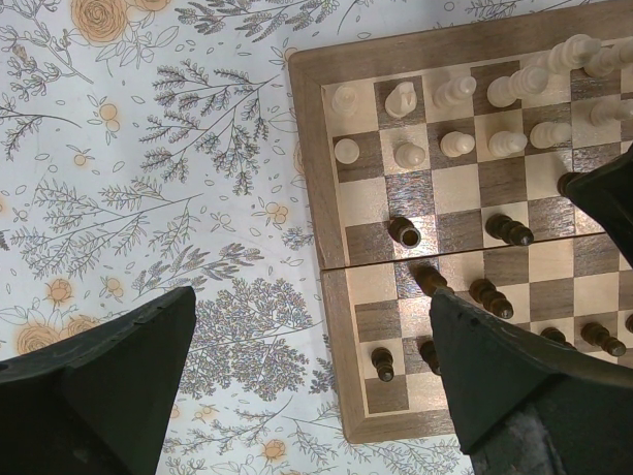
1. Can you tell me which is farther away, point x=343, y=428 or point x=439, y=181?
point x=343, y=428
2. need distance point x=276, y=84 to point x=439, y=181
approximately 13.1 cm
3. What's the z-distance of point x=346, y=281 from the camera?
approximately 28.3 cm
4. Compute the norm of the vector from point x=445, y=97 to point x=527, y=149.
approximately 7.0 cm
